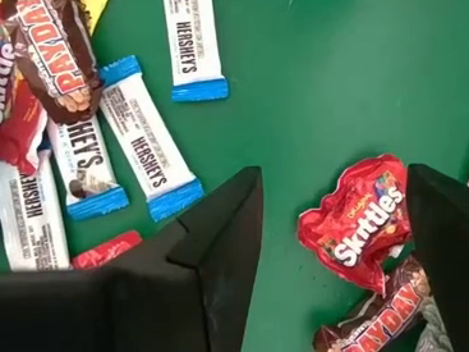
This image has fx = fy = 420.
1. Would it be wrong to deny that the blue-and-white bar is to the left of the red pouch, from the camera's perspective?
Yes
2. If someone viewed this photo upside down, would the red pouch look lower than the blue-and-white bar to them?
No
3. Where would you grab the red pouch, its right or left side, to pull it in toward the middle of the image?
Left
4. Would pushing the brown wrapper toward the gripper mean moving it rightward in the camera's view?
Yes
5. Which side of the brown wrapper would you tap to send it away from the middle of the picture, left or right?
Right
